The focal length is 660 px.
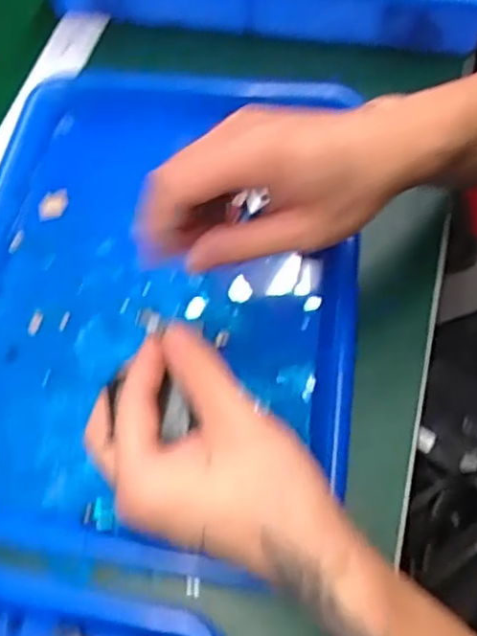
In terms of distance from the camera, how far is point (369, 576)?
0.262 m

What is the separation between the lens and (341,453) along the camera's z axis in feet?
1.145

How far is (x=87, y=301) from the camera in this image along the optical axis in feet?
1.389

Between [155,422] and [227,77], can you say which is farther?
[227,77]

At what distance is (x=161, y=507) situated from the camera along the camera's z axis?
26.7 centimetres

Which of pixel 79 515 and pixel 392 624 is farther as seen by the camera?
pixel 79 515

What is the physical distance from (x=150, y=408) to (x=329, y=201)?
0.407 feet

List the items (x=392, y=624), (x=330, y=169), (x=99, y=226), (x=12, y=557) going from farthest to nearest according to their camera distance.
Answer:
(x=99, y=226) → (x=12, y=557) → (x=330, y=169) → (x=392, y=624)

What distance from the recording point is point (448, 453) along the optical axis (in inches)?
18.43

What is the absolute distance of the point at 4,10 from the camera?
51.7cm

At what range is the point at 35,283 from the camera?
42.5 centimetres

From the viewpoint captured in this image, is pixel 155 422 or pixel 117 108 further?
pixel 117 108

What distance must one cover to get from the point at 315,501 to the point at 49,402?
194mm

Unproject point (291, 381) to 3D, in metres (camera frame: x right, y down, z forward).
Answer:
(0.031, 0.038, 0.399)

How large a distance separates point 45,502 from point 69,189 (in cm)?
21.8

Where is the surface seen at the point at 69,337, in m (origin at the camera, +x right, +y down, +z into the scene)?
(-0.108, 0.012, 0.414)

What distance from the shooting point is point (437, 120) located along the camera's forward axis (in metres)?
0.336

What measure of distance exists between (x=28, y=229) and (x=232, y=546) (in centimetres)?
27.7

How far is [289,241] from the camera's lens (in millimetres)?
316

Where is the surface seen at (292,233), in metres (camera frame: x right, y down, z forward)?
(0.025, -0.040, 0.313)

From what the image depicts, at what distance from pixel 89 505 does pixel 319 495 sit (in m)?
0.151

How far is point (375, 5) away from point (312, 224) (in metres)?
0.248

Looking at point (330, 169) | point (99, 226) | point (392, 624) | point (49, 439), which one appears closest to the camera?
point (392, 624)
